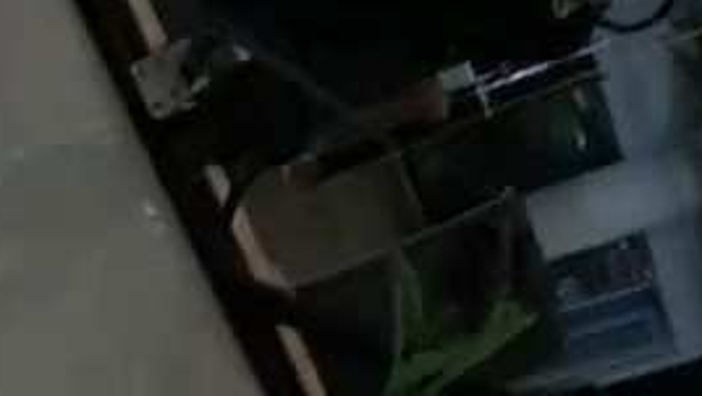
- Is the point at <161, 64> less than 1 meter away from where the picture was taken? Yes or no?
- Yes.
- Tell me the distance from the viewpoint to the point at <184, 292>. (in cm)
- Depth: 69.5 centimeters.
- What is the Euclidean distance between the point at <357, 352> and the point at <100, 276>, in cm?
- Just about 27.8 centimeters.
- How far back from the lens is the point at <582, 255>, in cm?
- Around 513.4 centimeters.
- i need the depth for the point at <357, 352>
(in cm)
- I'd say 76.7 centimeters.
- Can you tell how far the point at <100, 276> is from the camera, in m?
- Somewhere near 0.573 meters.
